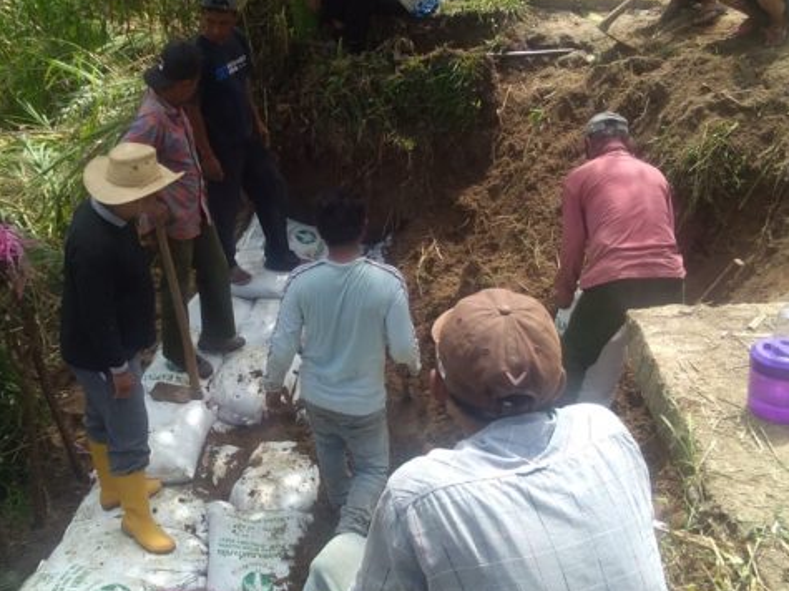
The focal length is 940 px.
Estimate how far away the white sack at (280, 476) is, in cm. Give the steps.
Edge pixels: (233, 484), (319, 484)
Real span ≈ 33.7 cm
Span in the image = 319 - 233 = 86 px
Depth = focal length · real span / span in the image = 940 · 33.7 / 86 = 368.3 cm
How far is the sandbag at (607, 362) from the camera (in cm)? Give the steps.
Edge pixels: (625, 325), (598, 404)
Real span ≈ 35.1 cm
Span in the image = √((625 - 598)² + (404 - 325)²) = 83 px
Depth = focal length · real span / span in the image = 940 · 35.1 / 83 = 397.5 cm
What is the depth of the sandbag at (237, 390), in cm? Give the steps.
Edge pixels: (249, 344), (249, 426)
Real span ≈ 36.0 cm
Span in the image = 426 - 344 = 82 px
Depth = focal length · real span / span in the image = 940 · 36.0 / 82 = 412.7 cm
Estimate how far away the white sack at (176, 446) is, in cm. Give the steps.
Edge pixels: (179, 403), (179, 484)
Real span ≈ 32.7 cm
Span in the image = 484 - 403 = 81 px
Depth = focal length · real span / span in the image = 940 · 32.7 / 81 = 379.5 cm
